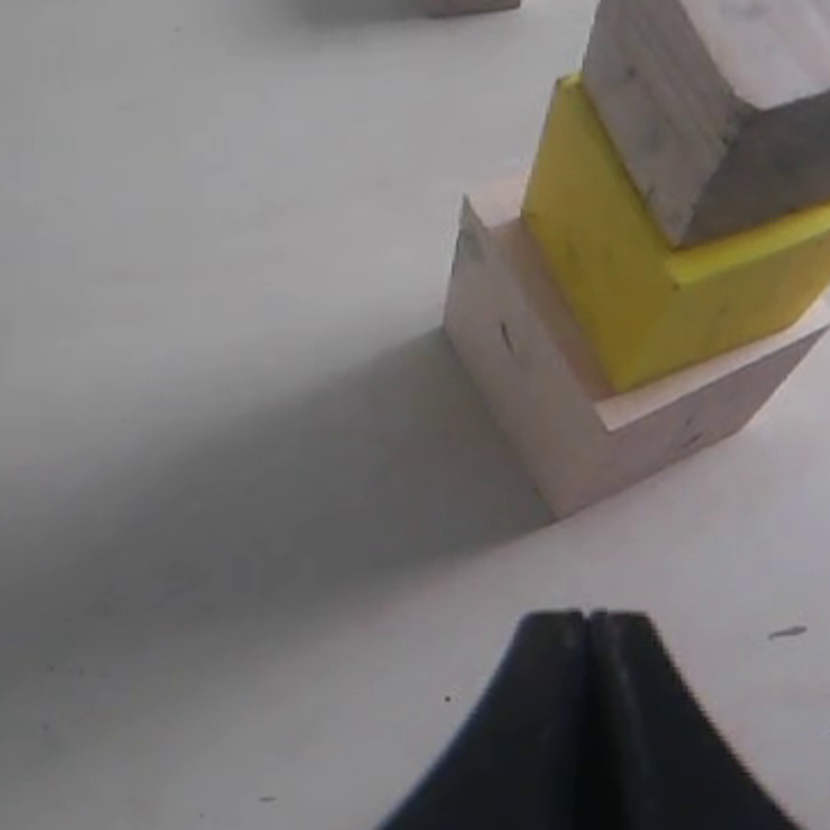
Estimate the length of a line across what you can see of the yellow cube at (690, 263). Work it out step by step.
Actual size ≈ 7.9 cm
Edge pixels: (527, 208), (809, 304)
Apparent size = √((809 - 527)² + (304 - 208)²) = 298 px
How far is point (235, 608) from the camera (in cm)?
33.5
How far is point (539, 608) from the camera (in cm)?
35.1
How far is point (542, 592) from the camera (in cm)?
35.4
